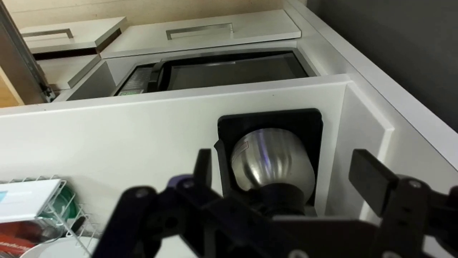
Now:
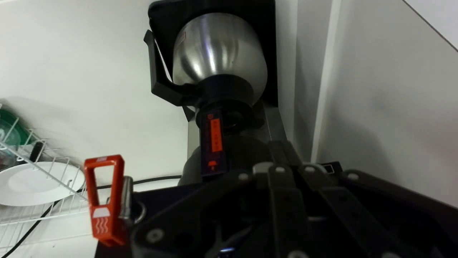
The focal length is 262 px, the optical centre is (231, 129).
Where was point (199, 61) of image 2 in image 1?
[259, 170]
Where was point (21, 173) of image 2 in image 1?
[53, 247]
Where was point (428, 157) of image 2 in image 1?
out of view
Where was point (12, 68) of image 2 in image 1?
[88, 153]
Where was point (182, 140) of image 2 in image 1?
hidden
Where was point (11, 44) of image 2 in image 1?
[96, 135]
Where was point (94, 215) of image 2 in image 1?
out of view
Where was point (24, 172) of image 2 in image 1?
[59, 245]
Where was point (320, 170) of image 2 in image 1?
on the gripper
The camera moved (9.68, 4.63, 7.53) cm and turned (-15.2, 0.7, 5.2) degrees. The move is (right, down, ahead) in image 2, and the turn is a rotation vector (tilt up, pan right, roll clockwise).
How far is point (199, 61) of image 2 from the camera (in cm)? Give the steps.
In image 1: (259, 170)
Lens distortion: small
Corrected for the turn = (259, 170) rotated by (15.2, -0.7, -5.2) degrees = (256, 98)
Shift in x = 256 - 199 = 57 px
Pixels from centre = 256 - 231 = 25 px
Depth = (focal length · move right - pixels from centre · move ahead) / shift = (262 · 9.68 - 25 · 7.53) / 57 = (2536.16 - 188.25) / 57 = 2347.91 / 57 = 41.2 cm
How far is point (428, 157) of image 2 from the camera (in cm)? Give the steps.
In image 1: out of view, so can't triangulate
Depth ≈ 22.6 cm
